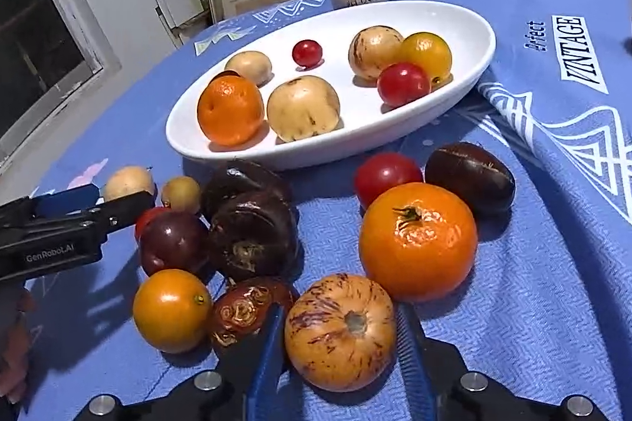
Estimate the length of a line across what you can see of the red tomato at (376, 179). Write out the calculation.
Real span: about 3.0 cm
Endpoints: (354, 192), (413, 159)
Span in pixels = sqrt((413 - 354)^2 + (192 - 159)^2) = 68 px
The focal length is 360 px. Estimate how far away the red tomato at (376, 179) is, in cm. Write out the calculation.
Depth = focal length * real span / span in pixels = 360 * 3.0 / 68 = 15.9 cm
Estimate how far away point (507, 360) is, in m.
0.111
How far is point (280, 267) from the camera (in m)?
0.155
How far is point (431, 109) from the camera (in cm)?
17.3
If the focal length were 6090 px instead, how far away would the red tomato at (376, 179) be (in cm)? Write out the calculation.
Depth = focal length * real span / span in pixels = 6090 * 3.0 / 68 = 268.7 cm
